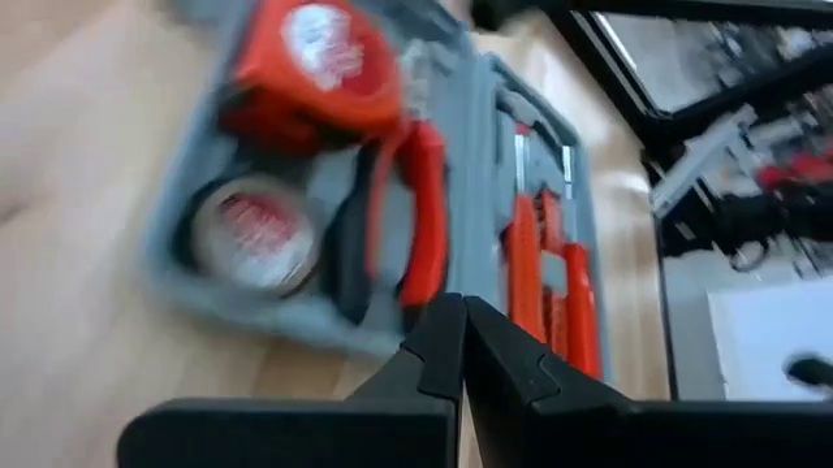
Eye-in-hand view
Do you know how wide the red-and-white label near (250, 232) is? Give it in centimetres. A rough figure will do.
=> 3
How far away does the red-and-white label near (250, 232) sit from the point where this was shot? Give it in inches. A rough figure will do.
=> 5
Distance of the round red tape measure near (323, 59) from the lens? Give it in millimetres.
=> 150
